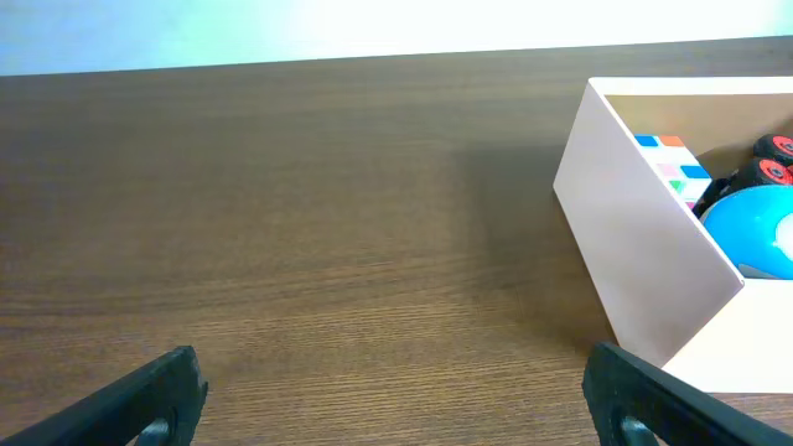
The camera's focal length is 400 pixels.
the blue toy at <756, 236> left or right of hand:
right
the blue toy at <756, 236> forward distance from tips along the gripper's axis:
8.6cm
